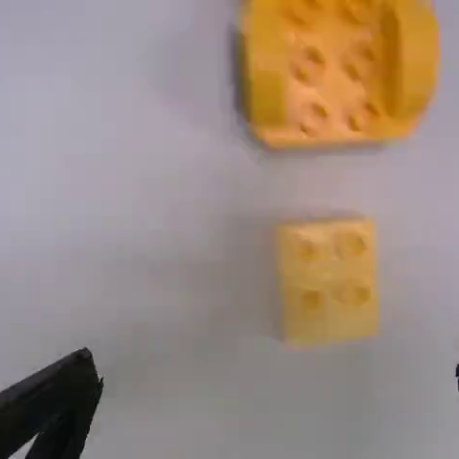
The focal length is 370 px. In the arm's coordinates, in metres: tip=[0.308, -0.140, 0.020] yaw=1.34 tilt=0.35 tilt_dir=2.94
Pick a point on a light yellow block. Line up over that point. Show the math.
Light yellow block: at (325, 257)
Where the gripper would land: (281, 318)
Gap right in the picture: about 0.015 m
Gap up in the picture: about 0.022 m
Picture right, in the arm's axes = (cos(yaw), sin(yaw)) = (cos(1.34), sin(1.34)) = (0.229, 0.973)
Picture up, in the arm's axes = (-sin(yaw), cos(yaw)) = (-0.973, 0.229)
Move = gap right * picture right + gap up * picture up = 0.015 * (0.229, 0.973) + 0.022 * (-0.973, 0.229) = (-0.018, 0.020) m
Goal = tip + move = (0.308, -0.140) + (-0.018, 0.020) = (0.290, -0.120) m
Distance to move = sqrt((-0.018)^2 + 0.020^2) = 0.027 m
Lined up already (within 0.02 m)? 0.027 >= 0.02, so no
